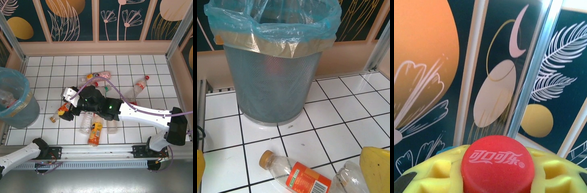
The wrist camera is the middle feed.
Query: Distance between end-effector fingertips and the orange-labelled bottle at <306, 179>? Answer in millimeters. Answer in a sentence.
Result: The Euclidean distance from the gripper fingertips to the orange-labelled bottle at <306, 179> is 245 millimeters.
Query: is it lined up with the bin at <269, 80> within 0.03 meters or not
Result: No
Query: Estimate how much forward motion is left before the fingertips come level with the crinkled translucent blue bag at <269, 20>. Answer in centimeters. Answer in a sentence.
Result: Measured along the approach axis, the fingertips are short of the crinkled translucent blue bag at <269, 20> by 41.8 centimeters.
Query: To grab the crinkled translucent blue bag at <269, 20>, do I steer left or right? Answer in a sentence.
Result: With respect to the fingers, the crinkled translucent blue bag at <269, 20> is located on the left.
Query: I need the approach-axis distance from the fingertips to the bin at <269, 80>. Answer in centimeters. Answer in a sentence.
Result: The forward offset of the bin at <269, 80> from the gripper's fingertips along the approach axis is 23.2 centimeters.
